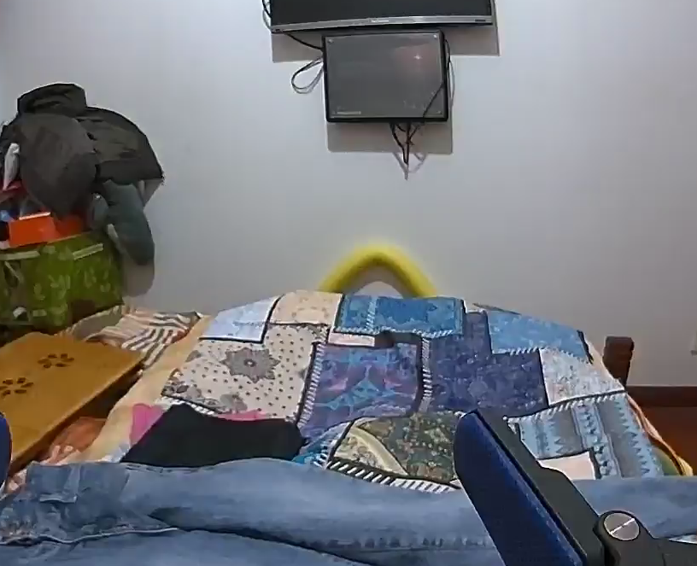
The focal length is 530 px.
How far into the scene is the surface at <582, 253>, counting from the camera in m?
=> Somewhere near 1.69 metres.
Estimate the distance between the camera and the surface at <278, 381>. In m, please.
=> Close to 0.91 metres.
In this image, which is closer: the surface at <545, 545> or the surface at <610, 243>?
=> That's the surface at <545, 545>.
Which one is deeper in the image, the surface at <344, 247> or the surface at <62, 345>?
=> the surface at <344, 247>
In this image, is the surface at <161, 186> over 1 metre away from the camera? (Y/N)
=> Y
